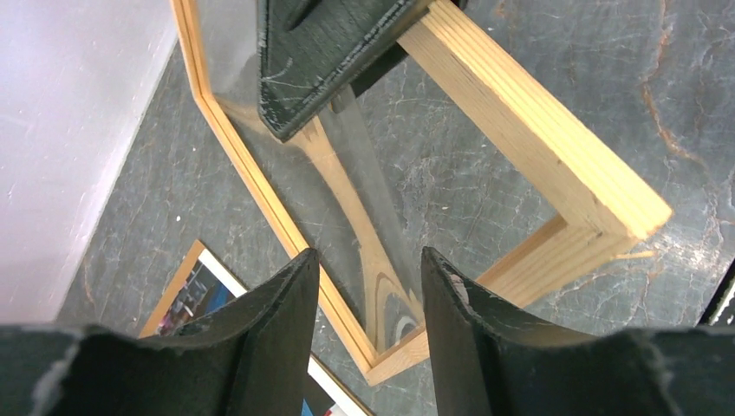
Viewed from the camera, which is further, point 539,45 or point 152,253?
point 152,253

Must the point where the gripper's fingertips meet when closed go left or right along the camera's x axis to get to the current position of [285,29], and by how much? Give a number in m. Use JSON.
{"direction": "left", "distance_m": 0.026}

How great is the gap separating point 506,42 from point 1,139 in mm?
608

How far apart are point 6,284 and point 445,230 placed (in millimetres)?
624

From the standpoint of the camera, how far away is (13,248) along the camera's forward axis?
1.707ft

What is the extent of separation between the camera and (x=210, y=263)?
0.48m

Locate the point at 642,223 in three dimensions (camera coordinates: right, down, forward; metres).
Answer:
(0.072, 0.004, 0.099)

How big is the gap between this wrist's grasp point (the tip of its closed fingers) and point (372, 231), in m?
0.24

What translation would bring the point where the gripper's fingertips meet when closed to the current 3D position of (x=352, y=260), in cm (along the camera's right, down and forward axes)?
(-2.0, 3.5, 24.4)

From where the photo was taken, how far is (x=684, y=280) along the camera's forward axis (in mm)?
302

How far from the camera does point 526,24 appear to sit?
0.37m

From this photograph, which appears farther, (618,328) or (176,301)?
(176,301)

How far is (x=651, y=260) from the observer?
0.31 metres

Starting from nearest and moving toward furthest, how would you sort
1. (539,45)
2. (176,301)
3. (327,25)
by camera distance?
(327,25) → (539,45) → (176,301)

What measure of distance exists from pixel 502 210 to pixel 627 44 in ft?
0.61

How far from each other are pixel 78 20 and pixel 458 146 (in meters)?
0.50

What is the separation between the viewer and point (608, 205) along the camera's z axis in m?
0.10

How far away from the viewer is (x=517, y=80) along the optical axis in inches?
4.58

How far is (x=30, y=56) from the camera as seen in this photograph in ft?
1.48

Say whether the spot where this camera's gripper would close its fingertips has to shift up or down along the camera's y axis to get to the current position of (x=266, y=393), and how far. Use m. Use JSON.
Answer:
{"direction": "down", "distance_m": 0.017}

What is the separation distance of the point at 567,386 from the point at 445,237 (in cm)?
33.7

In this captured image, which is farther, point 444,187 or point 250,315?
point 444,187

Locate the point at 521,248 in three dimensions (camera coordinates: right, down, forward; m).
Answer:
(0.056, 0.015, 0.141)

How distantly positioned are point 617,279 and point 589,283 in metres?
0.02

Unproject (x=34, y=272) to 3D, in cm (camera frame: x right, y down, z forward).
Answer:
(-50.7, 9.4, 55.4)

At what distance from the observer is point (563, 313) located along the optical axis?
0.33 m

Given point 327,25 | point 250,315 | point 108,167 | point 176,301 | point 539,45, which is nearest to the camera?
point 250,315
